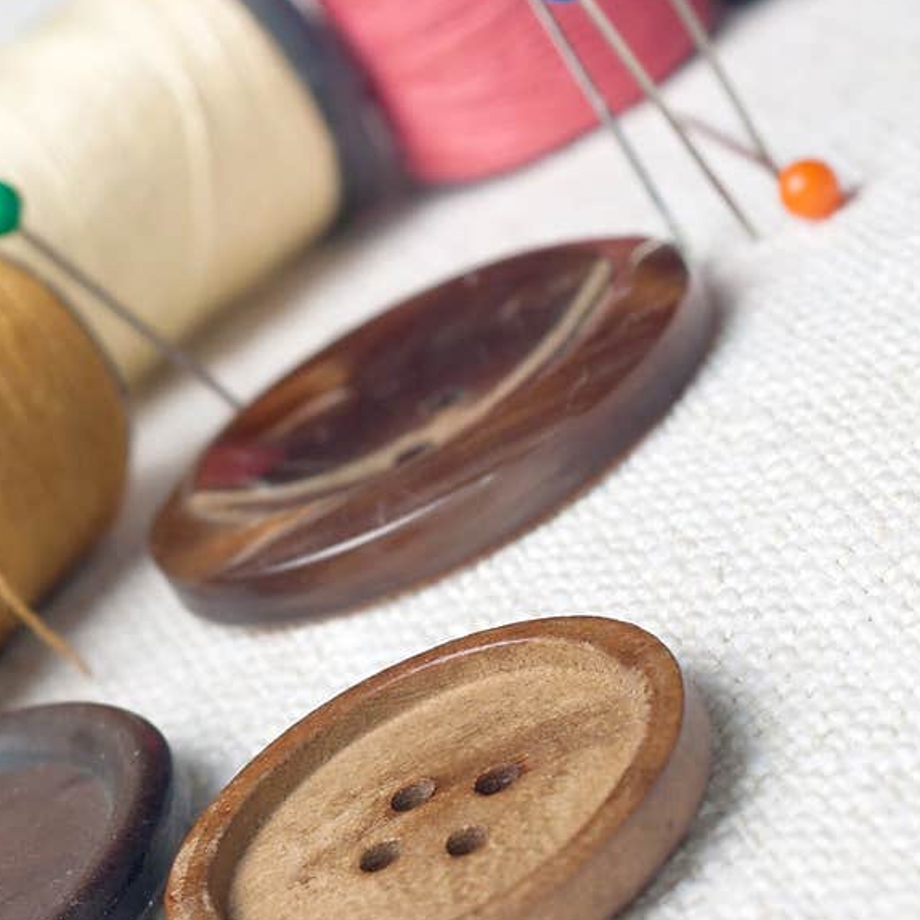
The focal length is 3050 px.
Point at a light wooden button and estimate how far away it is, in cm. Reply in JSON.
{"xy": [442, 829], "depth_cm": 12.9}
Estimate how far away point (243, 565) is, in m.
0.152
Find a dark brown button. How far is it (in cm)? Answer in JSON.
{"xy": [435, 432], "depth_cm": 15.7}
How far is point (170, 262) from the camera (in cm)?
19.6
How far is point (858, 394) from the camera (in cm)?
14.5
